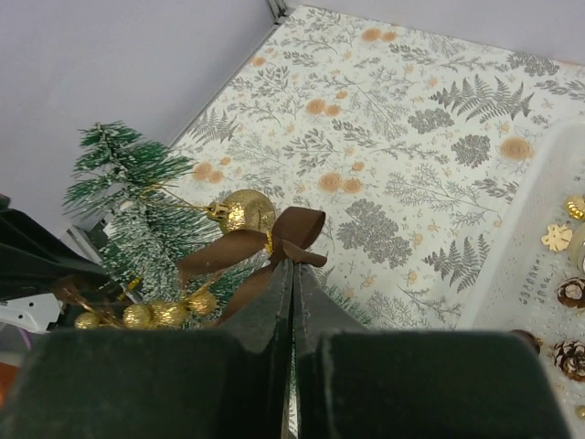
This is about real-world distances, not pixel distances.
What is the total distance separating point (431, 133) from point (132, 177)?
520 mm

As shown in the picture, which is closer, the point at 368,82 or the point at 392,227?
the point at 392,227

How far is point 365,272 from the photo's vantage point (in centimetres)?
53.5

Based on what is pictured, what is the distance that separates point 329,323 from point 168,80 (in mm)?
850

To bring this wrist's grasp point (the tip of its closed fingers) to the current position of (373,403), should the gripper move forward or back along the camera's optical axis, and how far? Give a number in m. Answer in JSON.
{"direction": "back", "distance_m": 0.113}

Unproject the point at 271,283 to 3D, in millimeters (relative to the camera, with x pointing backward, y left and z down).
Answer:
(-113, 8, 19)

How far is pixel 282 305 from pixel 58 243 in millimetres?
225

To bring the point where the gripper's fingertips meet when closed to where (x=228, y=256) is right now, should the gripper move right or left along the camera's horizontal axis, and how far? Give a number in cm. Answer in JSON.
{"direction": "left", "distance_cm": 3.5}

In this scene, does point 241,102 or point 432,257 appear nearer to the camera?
point 432,257

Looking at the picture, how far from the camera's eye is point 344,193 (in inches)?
23.76

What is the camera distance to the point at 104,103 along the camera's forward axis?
727 mm

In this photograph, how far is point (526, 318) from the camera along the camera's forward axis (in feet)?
1.436

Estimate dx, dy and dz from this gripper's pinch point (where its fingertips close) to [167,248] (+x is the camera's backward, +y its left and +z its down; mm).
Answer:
(-68, 76, -4)

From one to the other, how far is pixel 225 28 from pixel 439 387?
3.140ft

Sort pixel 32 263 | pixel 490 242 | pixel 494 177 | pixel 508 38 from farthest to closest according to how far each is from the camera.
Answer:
pixel 508 38 → pixel 494 177 → pixel 490 242 → pixel 32 263

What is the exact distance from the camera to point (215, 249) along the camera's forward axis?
0.198 meters

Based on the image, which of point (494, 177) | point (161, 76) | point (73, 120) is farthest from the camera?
point (161, 76)

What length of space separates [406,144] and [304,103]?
23.1 cm

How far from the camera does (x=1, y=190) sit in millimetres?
668

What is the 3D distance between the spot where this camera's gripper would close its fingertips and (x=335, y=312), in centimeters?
6.2

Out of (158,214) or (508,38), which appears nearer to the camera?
(158,214)

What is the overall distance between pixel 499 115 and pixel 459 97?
75 mm

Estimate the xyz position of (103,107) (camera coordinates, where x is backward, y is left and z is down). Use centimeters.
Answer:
(-72.8, 39.5, -23.8)

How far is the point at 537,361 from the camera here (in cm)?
3.2

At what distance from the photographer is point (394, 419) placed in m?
0.031

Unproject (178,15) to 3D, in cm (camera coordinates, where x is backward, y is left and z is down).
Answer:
(-74.9, 24.8, -44.0)

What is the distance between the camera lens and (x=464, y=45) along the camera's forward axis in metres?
0.650
